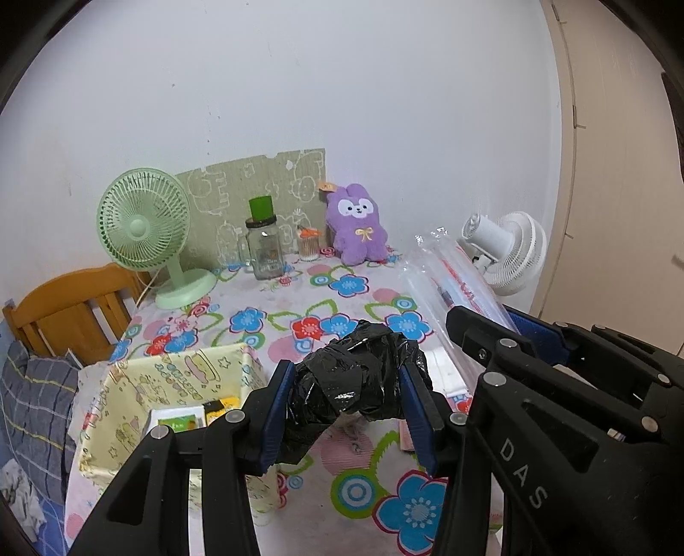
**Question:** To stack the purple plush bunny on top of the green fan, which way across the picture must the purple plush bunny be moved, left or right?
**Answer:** left

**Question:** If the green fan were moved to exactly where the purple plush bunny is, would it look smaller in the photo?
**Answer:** yes

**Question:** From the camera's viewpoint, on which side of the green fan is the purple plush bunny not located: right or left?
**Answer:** left

